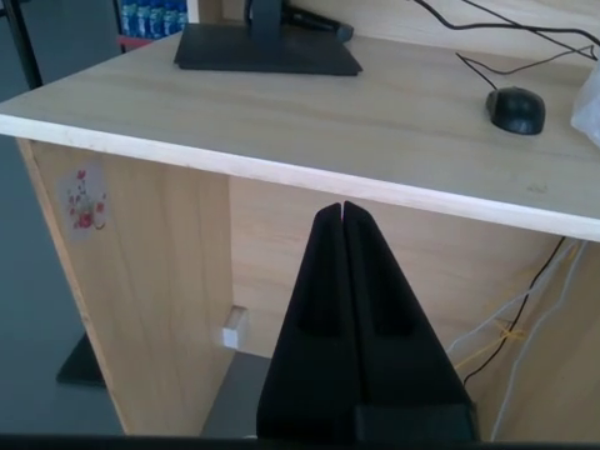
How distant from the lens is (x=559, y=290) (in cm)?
76.4

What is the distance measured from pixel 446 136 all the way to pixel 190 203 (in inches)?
17.55

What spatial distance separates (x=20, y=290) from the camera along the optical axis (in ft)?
4.336

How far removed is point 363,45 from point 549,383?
27.61 inches

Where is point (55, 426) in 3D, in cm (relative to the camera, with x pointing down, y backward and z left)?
(51.5, -103.3, 62.4)

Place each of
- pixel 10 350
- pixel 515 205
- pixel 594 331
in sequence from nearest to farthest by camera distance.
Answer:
pixel 515 205 < pixel 594 331 < pixel 10 350

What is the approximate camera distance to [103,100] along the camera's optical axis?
1.242 feet

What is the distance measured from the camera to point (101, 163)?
0.447 metres

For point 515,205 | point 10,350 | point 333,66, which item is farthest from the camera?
point 10,350

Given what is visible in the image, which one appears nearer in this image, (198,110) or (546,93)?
(198,110)

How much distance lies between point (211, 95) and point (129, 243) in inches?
9.08

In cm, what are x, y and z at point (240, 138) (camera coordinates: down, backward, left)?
(-7.0, -33.7, 5.0)

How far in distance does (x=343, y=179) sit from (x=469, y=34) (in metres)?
0.483

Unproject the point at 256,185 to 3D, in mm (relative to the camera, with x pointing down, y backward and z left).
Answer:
(-78, -836, 90)

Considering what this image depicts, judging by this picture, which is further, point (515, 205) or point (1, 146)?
point (1, 146)

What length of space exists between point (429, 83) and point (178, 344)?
595mm

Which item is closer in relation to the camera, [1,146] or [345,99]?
[345,99]

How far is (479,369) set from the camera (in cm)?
101.9

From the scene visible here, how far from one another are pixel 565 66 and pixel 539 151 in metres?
0.346

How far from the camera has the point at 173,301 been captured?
684 millimetres

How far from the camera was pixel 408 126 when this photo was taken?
1.234ft

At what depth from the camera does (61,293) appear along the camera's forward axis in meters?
1.313

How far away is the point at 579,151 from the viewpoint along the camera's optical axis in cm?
36.8
